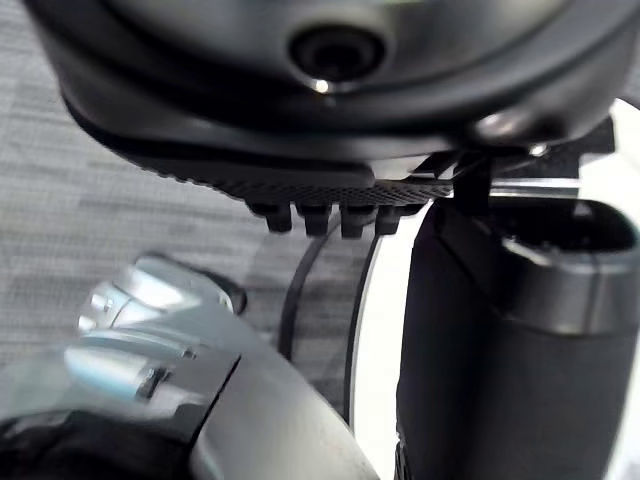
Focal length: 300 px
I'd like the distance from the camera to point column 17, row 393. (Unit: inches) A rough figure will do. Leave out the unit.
5

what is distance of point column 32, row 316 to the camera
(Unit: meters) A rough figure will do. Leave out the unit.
0.48

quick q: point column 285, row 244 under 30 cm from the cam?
nope

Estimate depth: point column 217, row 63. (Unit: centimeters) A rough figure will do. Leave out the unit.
4

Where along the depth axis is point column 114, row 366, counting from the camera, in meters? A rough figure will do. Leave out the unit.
0.12

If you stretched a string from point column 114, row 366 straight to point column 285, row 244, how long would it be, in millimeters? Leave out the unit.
484

